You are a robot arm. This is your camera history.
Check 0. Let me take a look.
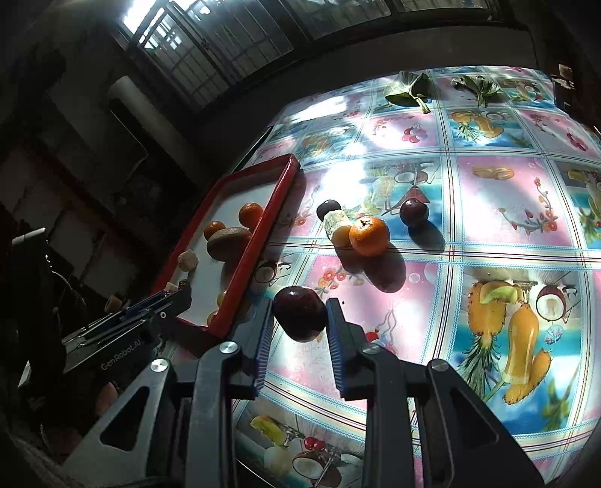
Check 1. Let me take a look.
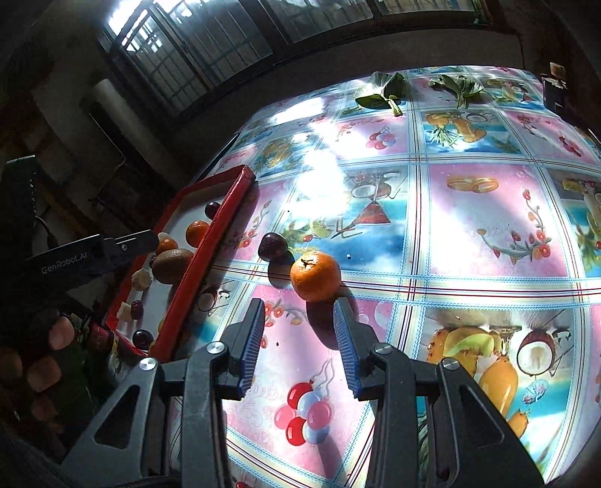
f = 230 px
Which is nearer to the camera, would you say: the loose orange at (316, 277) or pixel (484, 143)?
the loose orange at (316, 277)
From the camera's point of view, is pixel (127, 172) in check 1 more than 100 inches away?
no
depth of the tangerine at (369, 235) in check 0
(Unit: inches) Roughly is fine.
7 inches
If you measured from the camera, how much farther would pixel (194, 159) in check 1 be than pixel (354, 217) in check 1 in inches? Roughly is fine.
62 inches
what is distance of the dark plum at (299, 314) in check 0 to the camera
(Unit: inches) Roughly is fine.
4 inches
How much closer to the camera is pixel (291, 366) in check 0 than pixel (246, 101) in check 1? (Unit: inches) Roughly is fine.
43 inches
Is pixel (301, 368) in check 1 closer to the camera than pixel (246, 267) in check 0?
yes
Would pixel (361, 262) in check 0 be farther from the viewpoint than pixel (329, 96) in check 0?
no
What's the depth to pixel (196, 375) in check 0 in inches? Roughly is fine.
2 inches
